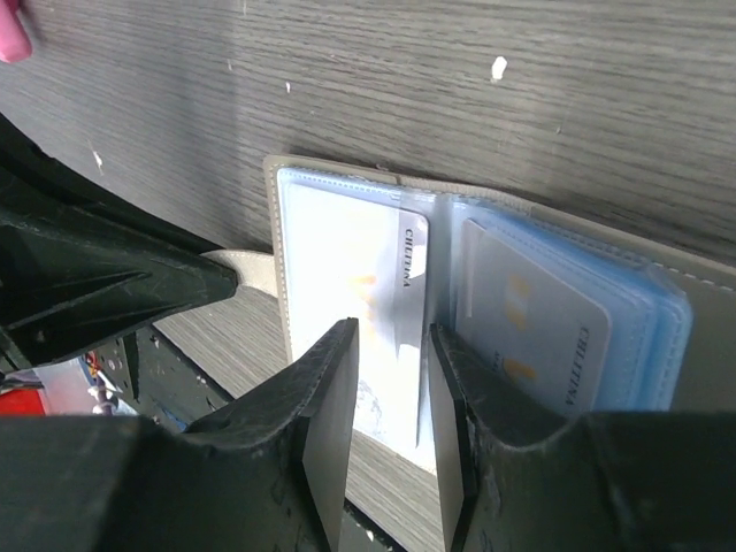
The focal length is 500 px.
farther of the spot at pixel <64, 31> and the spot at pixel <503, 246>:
The spot at pixel <64, 31>.
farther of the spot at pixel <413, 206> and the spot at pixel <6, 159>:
The spot at pixel <6, 159>.
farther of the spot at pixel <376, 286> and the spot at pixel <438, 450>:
The spot at pixel <376, 286>.
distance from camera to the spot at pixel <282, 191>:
7 in.
